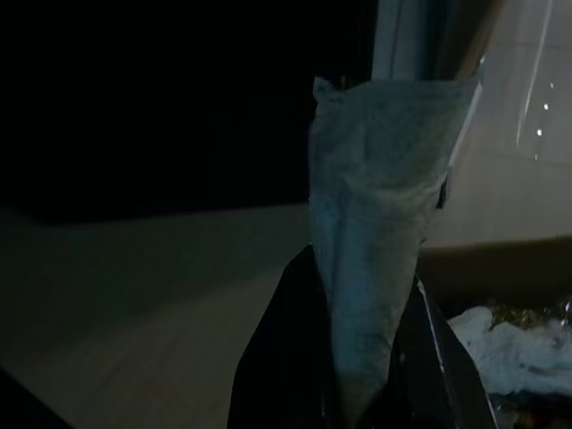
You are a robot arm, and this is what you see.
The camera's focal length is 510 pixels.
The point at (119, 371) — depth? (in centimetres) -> around 95.4 cm
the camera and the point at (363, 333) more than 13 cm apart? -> no
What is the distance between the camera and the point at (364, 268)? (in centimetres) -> around 6.2 cm
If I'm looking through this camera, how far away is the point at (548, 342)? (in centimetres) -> around 68.4 cm
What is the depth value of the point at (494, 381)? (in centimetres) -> around 67.1 cm
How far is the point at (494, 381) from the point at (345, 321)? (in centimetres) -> around 69.9 cm
